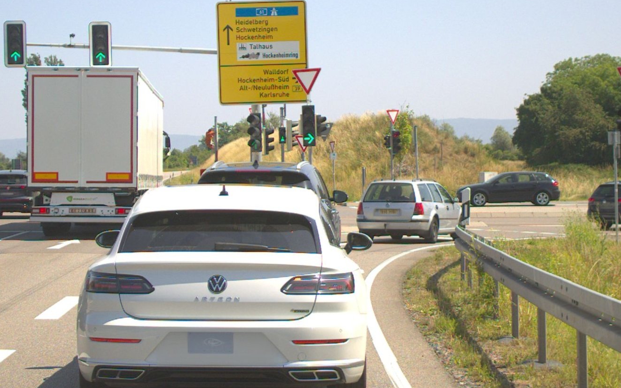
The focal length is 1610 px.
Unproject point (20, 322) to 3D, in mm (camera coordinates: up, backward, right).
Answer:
(-1300, -16351, -2949)

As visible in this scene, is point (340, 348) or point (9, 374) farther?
point (9, 374)

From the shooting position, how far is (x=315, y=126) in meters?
48.0

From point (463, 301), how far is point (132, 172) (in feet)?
60.5

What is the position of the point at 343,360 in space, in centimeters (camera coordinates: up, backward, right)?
(-96, -934, 19)

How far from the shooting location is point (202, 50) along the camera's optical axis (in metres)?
47.5

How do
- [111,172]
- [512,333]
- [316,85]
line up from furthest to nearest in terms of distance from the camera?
[316,85]
[111,172]
[512,333]

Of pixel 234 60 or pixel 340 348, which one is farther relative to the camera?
pixel 234 60

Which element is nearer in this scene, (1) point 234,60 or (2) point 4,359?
(2) point 4,359

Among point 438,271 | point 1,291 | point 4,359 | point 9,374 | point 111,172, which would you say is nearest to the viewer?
point 9,374

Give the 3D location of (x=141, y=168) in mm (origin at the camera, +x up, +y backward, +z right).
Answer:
(587, -36656, -3852)

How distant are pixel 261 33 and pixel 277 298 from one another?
38.4 meters

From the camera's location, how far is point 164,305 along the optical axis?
9278 millimetres

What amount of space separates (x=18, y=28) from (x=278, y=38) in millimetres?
7631

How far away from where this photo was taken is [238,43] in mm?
47310

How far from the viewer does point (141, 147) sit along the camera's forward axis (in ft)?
120

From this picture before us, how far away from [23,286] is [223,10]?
26801mm

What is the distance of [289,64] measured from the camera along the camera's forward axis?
4742cm

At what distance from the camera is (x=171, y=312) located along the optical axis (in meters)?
9.26

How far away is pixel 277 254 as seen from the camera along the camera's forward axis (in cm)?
936

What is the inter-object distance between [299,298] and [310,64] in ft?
126

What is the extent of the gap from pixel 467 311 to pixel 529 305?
324cm

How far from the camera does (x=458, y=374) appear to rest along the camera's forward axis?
41.1 feet
